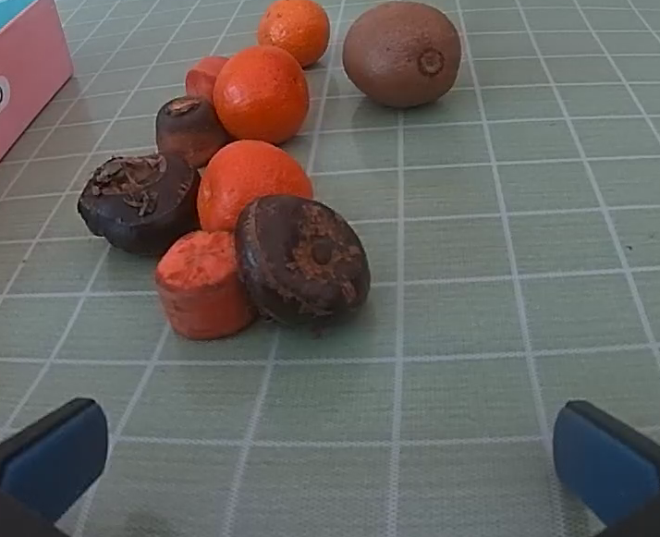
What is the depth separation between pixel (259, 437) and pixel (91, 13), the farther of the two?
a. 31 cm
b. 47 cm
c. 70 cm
a. 31 cm

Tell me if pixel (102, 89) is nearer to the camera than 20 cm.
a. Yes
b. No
b. No

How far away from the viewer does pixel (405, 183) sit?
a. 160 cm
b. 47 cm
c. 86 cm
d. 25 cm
d. 25 cm

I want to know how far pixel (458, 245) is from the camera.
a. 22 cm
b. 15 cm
a. 22 cm

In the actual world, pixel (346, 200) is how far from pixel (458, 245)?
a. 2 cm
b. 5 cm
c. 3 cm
b. 5 cm

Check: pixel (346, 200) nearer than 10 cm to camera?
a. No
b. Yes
a. No

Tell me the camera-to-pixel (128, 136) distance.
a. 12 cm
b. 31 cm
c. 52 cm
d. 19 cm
b. 31 cm

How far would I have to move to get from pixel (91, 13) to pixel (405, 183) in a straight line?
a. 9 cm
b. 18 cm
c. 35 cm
c. 35 cm

